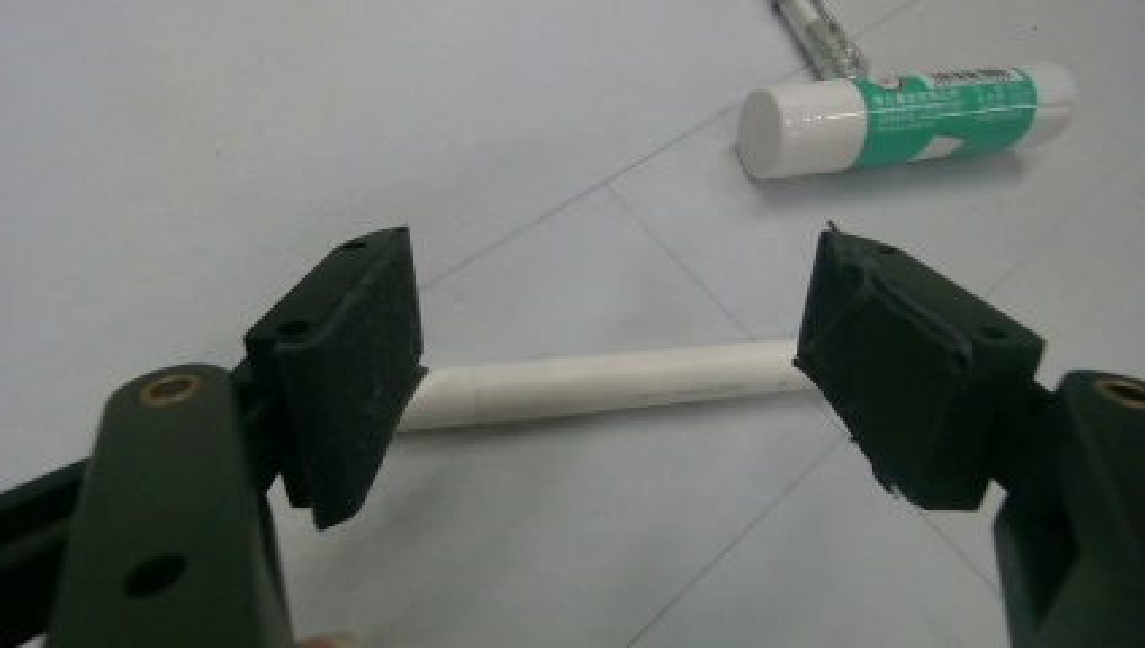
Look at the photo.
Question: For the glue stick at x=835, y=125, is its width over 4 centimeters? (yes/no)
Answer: No

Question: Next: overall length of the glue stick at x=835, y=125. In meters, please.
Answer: Approximately 0.098 meters

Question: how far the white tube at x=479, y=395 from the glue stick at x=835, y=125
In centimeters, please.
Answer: Approximately 12.0 centimeters

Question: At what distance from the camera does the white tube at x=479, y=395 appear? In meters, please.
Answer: Approximately 0.129 meters

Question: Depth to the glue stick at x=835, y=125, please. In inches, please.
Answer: Approximately 6.3 inches

